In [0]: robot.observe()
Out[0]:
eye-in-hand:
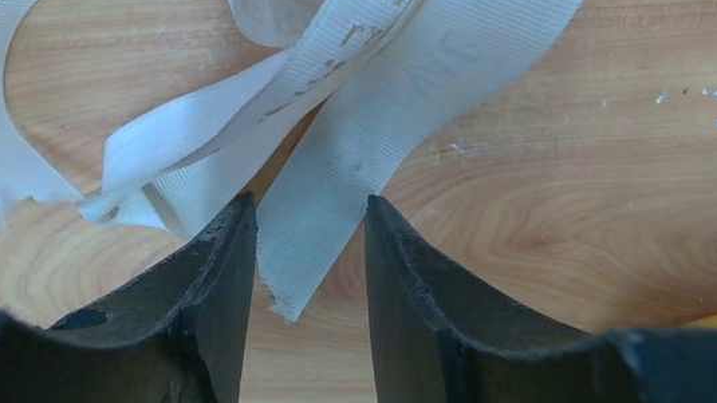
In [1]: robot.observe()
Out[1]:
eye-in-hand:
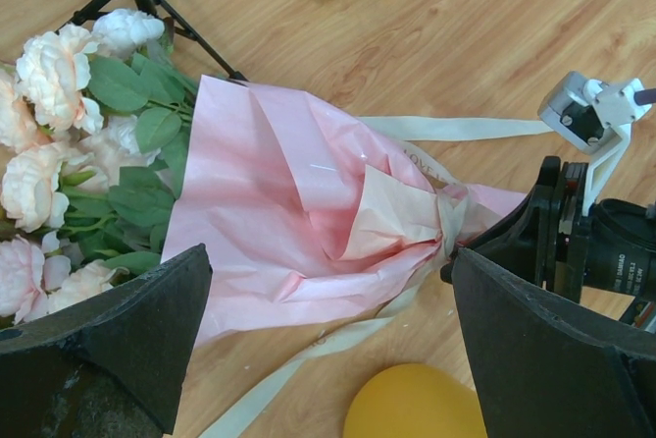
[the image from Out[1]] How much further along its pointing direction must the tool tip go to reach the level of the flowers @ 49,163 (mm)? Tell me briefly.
139 mm ahead.
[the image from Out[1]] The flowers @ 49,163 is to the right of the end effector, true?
No
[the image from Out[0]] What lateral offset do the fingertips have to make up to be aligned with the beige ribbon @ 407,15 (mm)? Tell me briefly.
I'd say 18 mm to the right.
